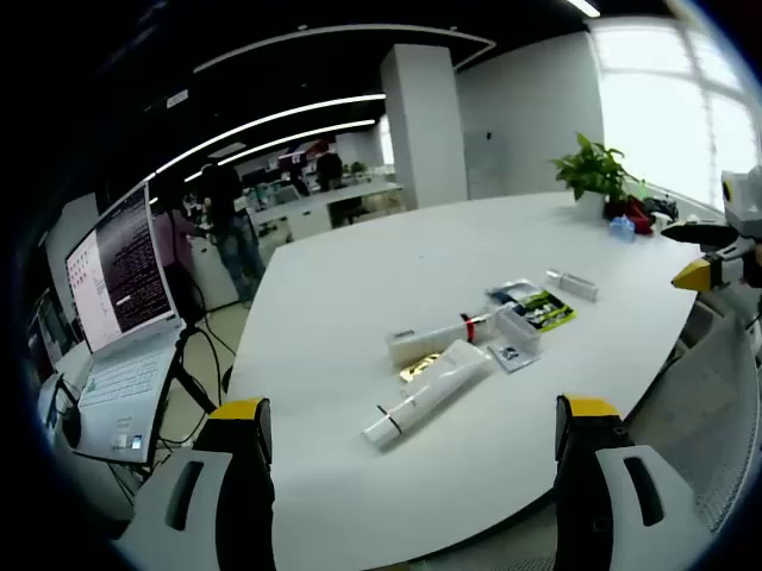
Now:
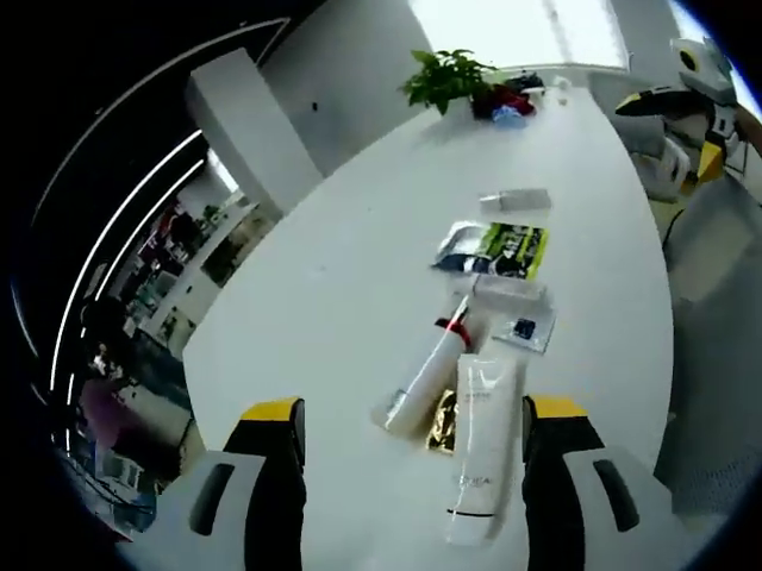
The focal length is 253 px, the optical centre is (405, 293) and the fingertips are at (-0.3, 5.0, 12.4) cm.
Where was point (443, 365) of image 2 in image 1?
[445, 338]
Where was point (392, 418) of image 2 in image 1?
[395, 344]
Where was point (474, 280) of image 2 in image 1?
[500, 309]
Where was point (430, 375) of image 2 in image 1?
[434, 338]
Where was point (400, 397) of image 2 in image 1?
[408, 336]
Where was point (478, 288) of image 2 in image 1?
[499, 314]
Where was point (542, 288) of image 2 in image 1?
[537, 334]
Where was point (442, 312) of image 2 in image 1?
[469, 312]
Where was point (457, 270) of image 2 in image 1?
[499, 301]
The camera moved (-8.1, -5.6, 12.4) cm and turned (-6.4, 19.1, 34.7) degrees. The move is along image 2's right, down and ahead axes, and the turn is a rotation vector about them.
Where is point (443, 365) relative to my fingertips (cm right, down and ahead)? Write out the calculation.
In image 1: (445, 338)
Lens distortion: small
Corrected for the turn = (445, 338) rotated by (6.4, -19.1, -34.7) degrees = (375, 305)
Disparity in x = 375 - 443 = -68 px
Pixels from centre = 375 - 405 = -30 px
Depth = (focal length × move right - pixels from centre × move ahead) / disparity = (253 × (-8.1) - (-30) × 12.4) / (-68) = (-2049.3 - (-372)) / (-68) = -1677.3 / (-68) = 24.7 cm
Right of the camera ≈ 3.8 cm
Down from the camera ≈ 7.3 cm
From the fingertips = (right, down, depth) - fingertips = (3.8, 7.3, 24.7) - (-0.3, 5.0, 12.4) = (4.1, 2.3, 12.3) cm
Between the fingers? no
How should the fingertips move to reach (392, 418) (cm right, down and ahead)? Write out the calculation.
In image 1: (395, 344)
Lens distortion: too large to triangulate
Depth by eye ≈ 21.4 cm
Right of the camera ≈ -1.3 cm
Down from the camera ≈ 11.6 cm
From the fingertips = (right, down, depth) - fingertips = (-1.3, 11.6, 21.4) - (-0.3, 5.0, 12.4) = (-1.0, 6.6, 9.0) cm
Between the fingers? no
